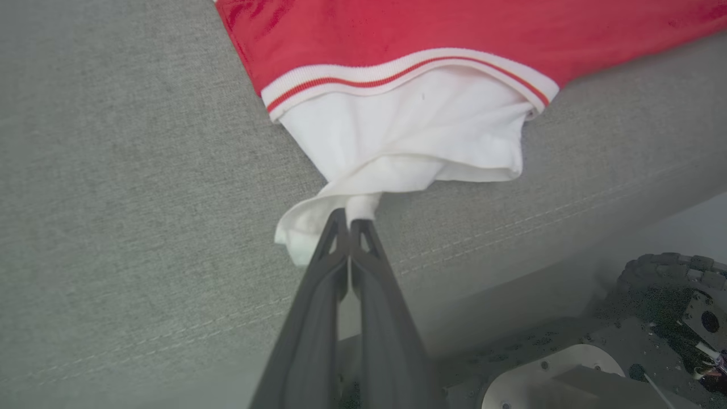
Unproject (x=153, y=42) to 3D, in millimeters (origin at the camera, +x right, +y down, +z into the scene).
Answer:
(-119, -87, 153)

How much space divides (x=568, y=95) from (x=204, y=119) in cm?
21.7

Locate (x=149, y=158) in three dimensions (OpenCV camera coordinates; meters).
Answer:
(-0.109, -0.018, 0.138)

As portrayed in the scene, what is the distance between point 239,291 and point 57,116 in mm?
138

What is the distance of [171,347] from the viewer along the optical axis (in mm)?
126

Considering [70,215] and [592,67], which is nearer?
[70,215]

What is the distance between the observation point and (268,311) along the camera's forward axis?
0.13 metres

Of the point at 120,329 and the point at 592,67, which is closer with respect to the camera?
the point at 120,329

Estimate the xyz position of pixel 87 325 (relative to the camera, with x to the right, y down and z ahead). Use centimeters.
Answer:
(-13.1, 6.2, 12.4)

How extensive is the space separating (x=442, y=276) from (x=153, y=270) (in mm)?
149

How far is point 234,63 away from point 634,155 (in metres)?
0.25

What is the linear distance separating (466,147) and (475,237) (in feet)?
0.17

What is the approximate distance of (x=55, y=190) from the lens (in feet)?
0.43

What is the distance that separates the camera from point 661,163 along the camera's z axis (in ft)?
0.57

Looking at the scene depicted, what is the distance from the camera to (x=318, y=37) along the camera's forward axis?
0.15m

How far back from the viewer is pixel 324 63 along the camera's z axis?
0.14 meters

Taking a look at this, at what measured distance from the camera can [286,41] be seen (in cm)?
14.5

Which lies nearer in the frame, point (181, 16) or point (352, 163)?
point (352, 163)

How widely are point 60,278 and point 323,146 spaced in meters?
0.14

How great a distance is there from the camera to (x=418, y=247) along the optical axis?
0.502 ft

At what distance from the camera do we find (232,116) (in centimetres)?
14.4
